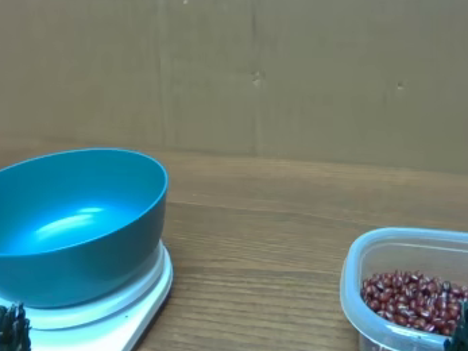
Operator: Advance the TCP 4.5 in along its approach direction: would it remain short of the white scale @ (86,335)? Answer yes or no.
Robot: Yes
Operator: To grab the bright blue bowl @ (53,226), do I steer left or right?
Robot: Going by the photo, left.
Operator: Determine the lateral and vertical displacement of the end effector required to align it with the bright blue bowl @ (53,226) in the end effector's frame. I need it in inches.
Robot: To line the gripper up with the bright blue bowl @ (53,226) in its own frame, it should move 7.0 in left and 5.6 in down.
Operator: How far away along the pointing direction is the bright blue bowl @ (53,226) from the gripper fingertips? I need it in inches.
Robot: The bright blue bowl @ (53,226) is 10.7 in ahead.
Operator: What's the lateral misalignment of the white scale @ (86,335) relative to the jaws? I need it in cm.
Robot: Probably 11.3 cm left.
